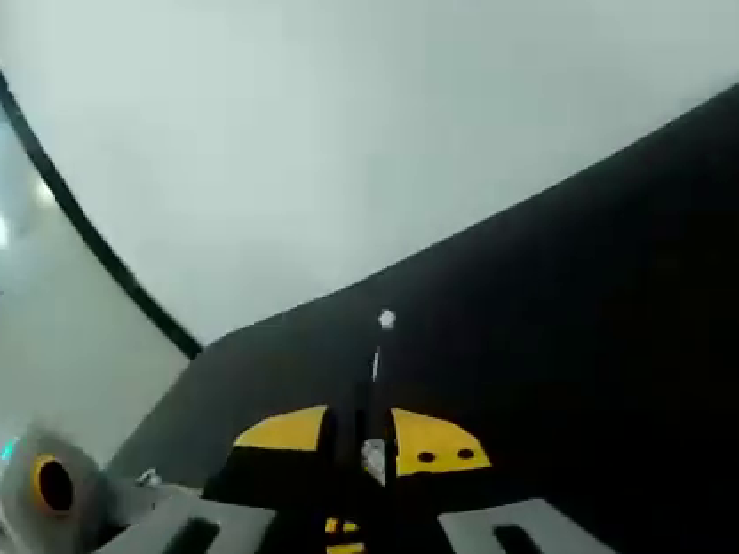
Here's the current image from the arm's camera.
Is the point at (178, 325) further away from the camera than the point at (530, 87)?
yes

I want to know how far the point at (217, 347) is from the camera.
80.5 cm

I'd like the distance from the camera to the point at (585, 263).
20.4 cm

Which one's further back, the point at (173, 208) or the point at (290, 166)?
the point at (173, 208)

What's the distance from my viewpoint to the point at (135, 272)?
87.2 cm

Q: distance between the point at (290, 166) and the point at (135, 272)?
71.3 cm

